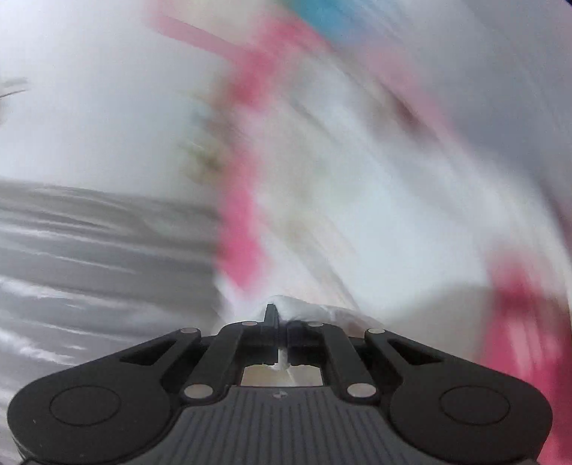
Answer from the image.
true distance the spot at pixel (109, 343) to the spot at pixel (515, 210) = 61 inches
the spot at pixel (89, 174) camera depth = 52 inches
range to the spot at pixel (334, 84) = 16 inches
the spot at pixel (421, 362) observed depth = 3 inches
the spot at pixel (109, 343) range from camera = 43 inches
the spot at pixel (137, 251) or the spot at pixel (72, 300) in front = the spot at pixel (72, 300)
